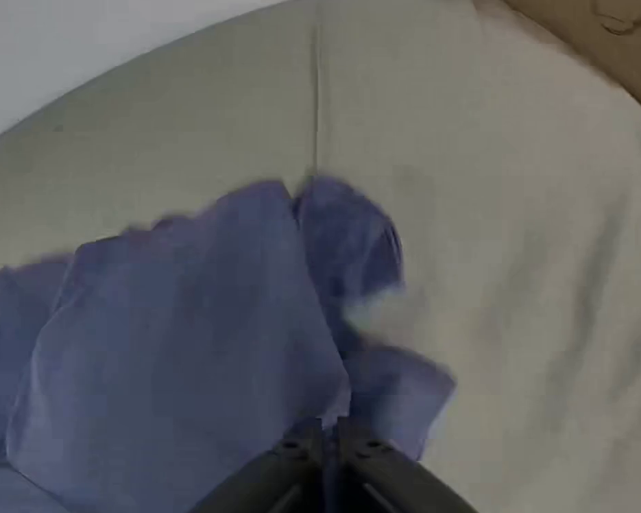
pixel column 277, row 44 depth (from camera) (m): 0.486
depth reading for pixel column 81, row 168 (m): 0.422
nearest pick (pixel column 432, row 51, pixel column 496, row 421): pixel column 496, row 421
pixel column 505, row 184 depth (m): 0.270
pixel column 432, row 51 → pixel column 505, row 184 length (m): 0.227
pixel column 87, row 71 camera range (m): 0.623
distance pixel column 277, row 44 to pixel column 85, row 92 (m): 0.387
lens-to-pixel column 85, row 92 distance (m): 0.592
